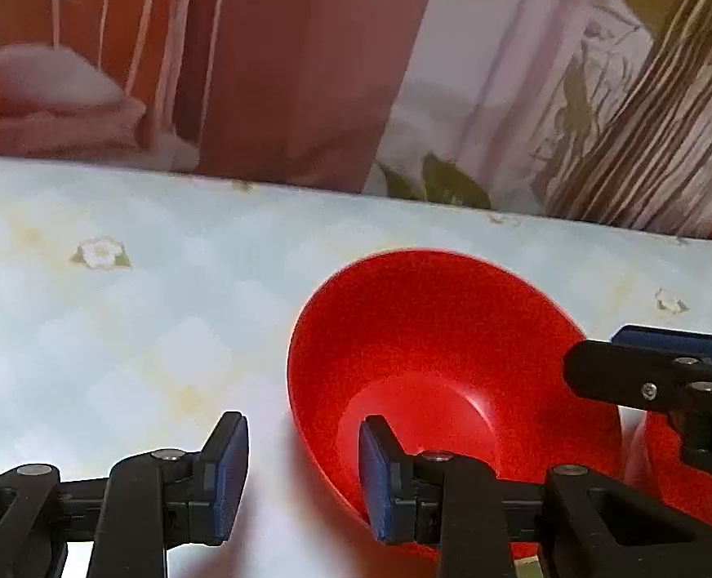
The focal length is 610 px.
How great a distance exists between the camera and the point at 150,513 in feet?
0.263

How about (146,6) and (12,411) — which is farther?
(146,6)

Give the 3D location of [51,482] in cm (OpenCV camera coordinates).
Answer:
(-4.8, 3.2, 8.6)

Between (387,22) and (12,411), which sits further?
(387,22)

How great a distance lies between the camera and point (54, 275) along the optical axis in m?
0.232

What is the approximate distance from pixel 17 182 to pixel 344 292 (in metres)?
0.182

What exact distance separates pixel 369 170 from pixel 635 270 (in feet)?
0.597

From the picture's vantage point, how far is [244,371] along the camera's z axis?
0.229m

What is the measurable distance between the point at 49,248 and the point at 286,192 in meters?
0.126

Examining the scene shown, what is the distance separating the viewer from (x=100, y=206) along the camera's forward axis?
266mm

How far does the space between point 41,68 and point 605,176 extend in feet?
1.236

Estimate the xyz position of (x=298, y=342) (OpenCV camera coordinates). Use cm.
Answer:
(-1.7, 1.6, 17.9)

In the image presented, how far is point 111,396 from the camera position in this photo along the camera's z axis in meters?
0.206

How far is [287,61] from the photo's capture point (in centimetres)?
32.8

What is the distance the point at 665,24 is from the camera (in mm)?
309

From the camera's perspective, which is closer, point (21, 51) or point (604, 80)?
point (21, 51)

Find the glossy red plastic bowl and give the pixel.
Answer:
[433, 377]

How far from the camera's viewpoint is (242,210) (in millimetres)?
292
